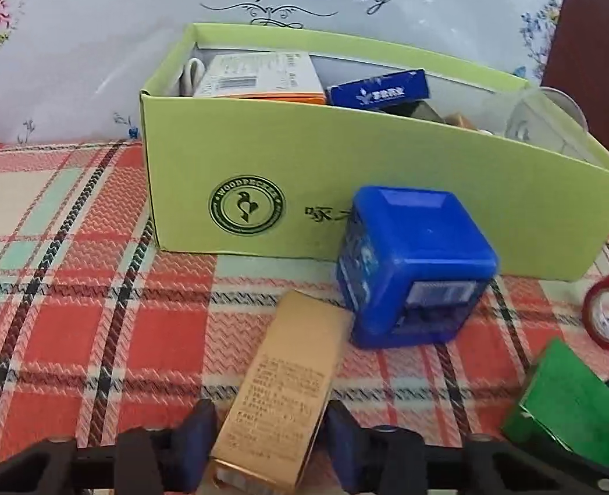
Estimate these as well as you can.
I'd like the distance from the camera to the surface at [405, 153].
a) 431 millimetres
b) 287 millimetres
c) 647 millimetres
d) 192 millimetres
d)
So how far away from us is the surface at [487, 228] in this picture?
a) 51 millimetres
b) 24 millimetres
c) 226 millimetres
d) 108 millimetres
c)
Work out how far the surface at [161, 193] is from the camera's viewpoint.
a) 198 millimetres
b) 130 millimetres
c) 459 millimetres
d) 301 millimetres
a)
Next: the surface at [241, 72] or the surface at [58, 456], which is closer to the camera?
a) the surface at [58, 456]
b) the surface at [241, 72]
a)
The surface at [58, 456] is how far from the surface at [487, 228]?
a) 224 millimetres
b) 113 millimetres
a)
The surface at [21, 61] — depth?
a) 485 millimetres
b) 151 millimetres
c) 271 millimetres
c)
The surface at [57, 494] closer than 100 millimetres to the lens?
a) No
b) Yes
b)
